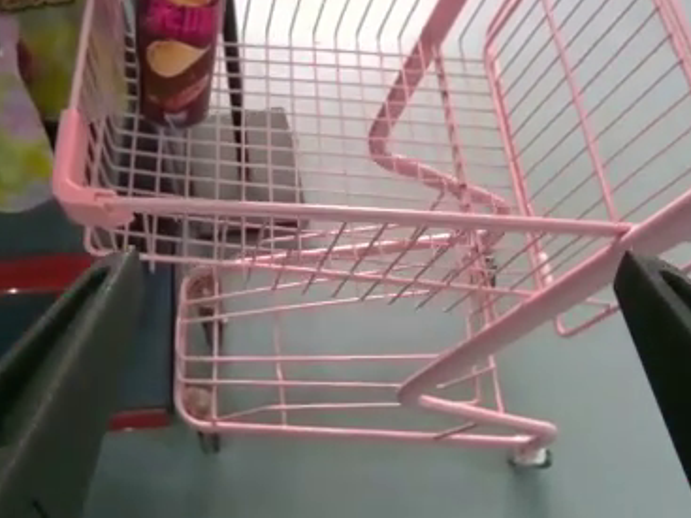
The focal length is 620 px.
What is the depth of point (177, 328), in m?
1.01
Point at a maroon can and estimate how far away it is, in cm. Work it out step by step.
Location: (170, 25)
Endpoints: (136, 39), (217, 39)
Span in pixels = 217 - 136 = 81 px
True span ≈ 6.4 cm
Depth = focal length × true span / span in pixels = 620 × 6.4 / 81 = 49.0 cm
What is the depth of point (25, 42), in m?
0.62
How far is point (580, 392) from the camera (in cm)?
116.5
